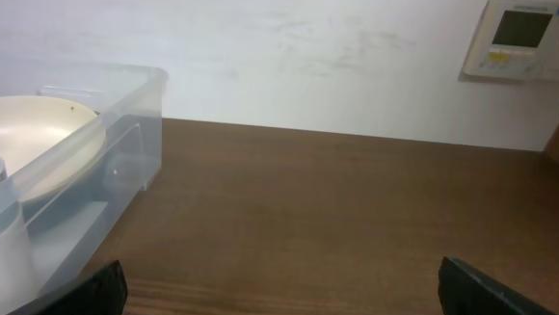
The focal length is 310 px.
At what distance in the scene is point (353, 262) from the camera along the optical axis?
0.329 metres

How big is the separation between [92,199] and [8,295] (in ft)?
0.333

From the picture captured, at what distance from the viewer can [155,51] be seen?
552 millimetres

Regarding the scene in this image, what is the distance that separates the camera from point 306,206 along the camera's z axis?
0.405 meters

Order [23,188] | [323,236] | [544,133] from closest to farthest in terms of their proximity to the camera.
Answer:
[23,188] < [323,236] < [544,133]

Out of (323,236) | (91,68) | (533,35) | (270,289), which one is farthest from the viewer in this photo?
(533,35)

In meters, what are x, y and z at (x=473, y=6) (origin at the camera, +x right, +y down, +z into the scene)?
(0.314, -0.245, 0.510)

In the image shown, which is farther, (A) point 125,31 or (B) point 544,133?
(B) point 544,133

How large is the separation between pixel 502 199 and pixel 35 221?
56.2 cm

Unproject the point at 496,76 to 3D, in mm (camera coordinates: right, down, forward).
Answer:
(384, -143, 555)

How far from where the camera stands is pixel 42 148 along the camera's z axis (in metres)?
0.389

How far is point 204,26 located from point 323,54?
0.685 feet

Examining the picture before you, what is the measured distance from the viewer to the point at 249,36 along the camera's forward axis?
0.537 meters

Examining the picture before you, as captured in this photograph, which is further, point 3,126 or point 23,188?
point 3,126

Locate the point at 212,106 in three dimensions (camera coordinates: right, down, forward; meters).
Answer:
(-0.128, -0.098, 0.599)

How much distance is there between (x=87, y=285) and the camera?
78 millimetres

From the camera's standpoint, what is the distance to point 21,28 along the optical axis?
1.752ft

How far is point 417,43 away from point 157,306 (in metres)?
0.546

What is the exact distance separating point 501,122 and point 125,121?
2.150ft

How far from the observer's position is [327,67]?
56.2 centimetres

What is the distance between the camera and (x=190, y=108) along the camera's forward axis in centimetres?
60.2

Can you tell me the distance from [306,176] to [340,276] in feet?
0.606

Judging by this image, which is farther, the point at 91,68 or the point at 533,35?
the point at 533,35
